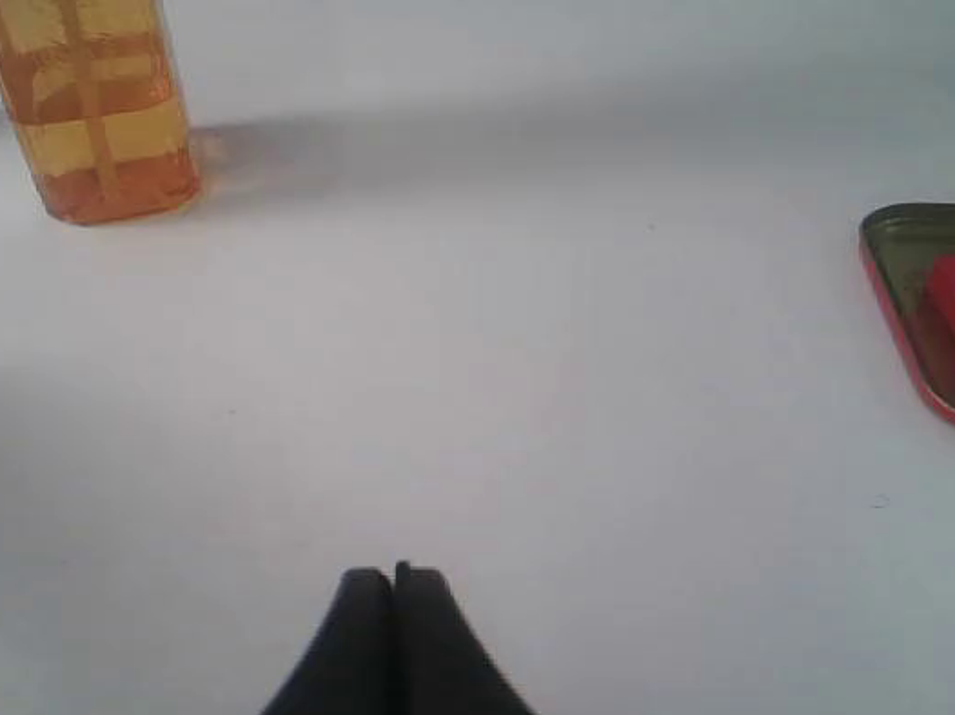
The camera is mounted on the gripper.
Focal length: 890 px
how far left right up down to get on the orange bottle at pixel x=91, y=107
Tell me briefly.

12.5 cm left and 5.2 cm up.

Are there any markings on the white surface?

Yes, it has a few tiny dark specks and a small faint curved mark near the right side.

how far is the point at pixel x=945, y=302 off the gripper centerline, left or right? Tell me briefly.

21.2 cm right or so.

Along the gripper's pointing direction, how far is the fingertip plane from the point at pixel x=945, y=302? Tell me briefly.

23.0 cm forward.

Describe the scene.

A mostly bare white surface fills the view, with a clear container of amber-orange liquid at the top left. At the right edge is part of a red-rimmed metal tray or tin with something red inside. The dark tips of a gripper show at the bottom.

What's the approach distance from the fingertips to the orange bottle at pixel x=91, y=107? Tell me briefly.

30.6 cm.

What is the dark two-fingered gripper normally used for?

It is used to grasp and hold objects.

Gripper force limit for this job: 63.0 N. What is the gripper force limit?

The gripper force limit is 63.0 N.

